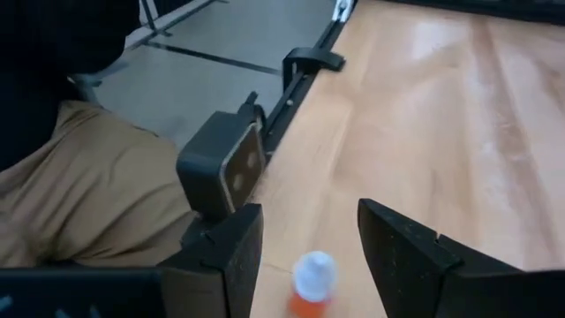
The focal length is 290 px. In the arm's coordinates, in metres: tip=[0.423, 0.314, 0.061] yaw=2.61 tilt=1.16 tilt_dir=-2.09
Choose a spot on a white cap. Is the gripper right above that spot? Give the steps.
White cap: pixel (314, 277)
Spot straight below the gripper: (304, 277)
Error right in the picture ≈ 0.002 m
Error up in the picture ≈ -0.019 m
Picture right, in the arm's axes = (cos(yaw), sin(yaw)) = (cos(2.61), sin(2.61)) = (-0.862, 0.507)
Picture up, in the arm's axes = (-sin(yaw), cos(yaw)) = (-0.507, -0.862)
Move = error right × picture right + error up × picture up = 0.002 × (-0.862, 0.507) + (-0.019) × (-0.507, -0.862) = (0.008, 0.017) m
Target = tip + move = (0.423, 0.314) + (0.008, 0.017) = (0.431, 0.331) m
Length of the move = √(0.008² + 0.017²) = 0.019 m
Lined up (within 0.02 m)? 0.019 < 0.02, so yes
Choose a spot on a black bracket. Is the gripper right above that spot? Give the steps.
Black bracket: pixel (306, 60)
Spot straight below the gripper: (304, 277)
Error right in the picture ≈ 0.012 m
Error up in the picture ≈ 0.223 m
Picture right, in the arm's axes = (cos(yaw), sin(yaw)) = (cos(2.61), sin(2.61)) = (-0.862, 0.507)
Picture up, in the arm's axes = (-sin(yaw), cos(yaw)) = (-0.507, -0.862)
Move = error right × picture right + error up × picture up = 0.012 × (-0.862, 0.507) + 0.223 × (-0.507, -0.862) = (-0.123, -0.186) m
Target = tip + move = (0.423, 0.314) + (-0.123, -0.186) = (0.300, 0.128) m
Length of the move = √((-0.123)² + (-0.186)²) = 0.223 m
Lined up (within 0.02 m)? 0.223 ≥ 0.02, so no
